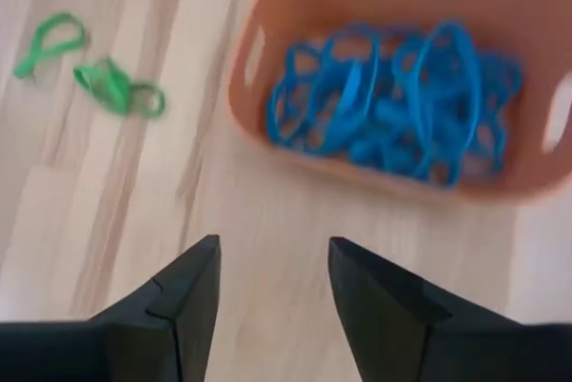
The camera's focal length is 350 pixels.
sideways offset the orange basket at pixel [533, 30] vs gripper 130 mm right or so.
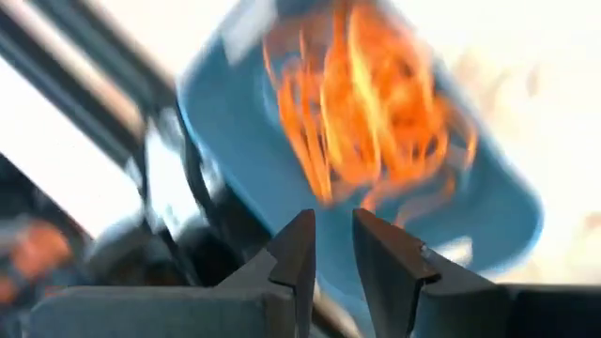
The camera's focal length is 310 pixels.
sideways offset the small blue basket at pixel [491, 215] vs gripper 82 mm right or so.
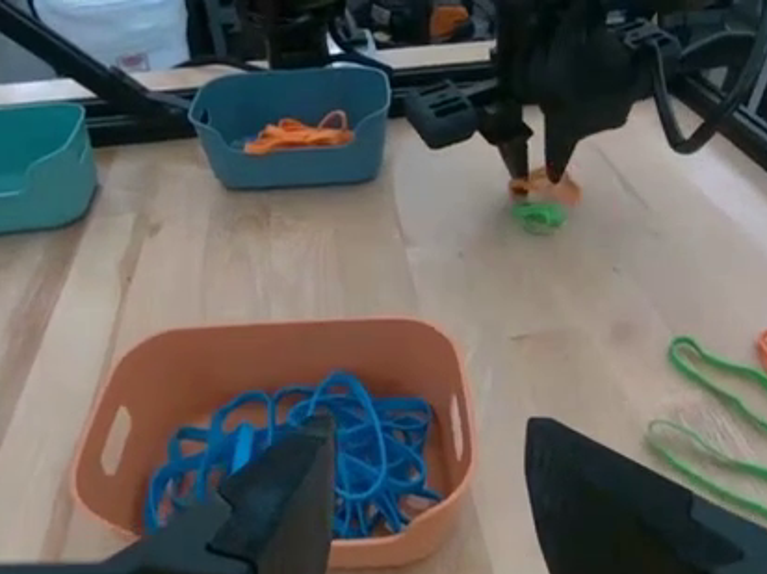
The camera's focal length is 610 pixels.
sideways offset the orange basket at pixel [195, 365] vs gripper 99 mm left or so.
